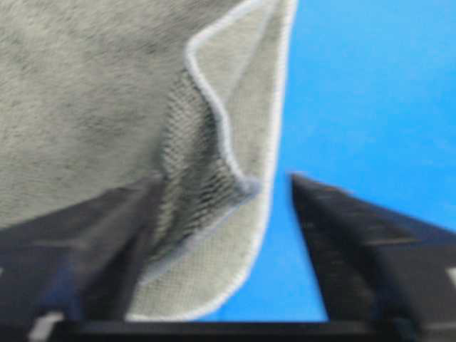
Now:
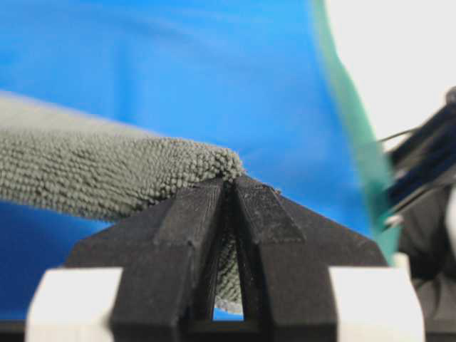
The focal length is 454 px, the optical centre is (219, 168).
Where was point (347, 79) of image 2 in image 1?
out of view
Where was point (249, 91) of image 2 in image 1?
out of view
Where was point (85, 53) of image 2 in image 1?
out of view
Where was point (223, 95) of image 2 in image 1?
out of view
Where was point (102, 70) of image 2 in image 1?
out of view
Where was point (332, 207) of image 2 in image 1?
out of view
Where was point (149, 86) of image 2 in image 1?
out of view
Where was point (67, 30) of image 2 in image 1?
out of view
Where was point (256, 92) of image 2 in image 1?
out of view
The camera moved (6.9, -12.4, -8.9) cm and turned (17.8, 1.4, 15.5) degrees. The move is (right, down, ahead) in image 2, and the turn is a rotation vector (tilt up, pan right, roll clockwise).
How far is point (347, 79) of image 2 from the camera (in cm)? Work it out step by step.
In image 1: out of view, so can't triangulate
Estimated depth ≈ 54.8 cm
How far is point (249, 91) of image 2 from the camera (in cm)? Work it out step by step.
In image 1: out of view, so can't triangulate
Estimated depth ≈ 49.5 cm
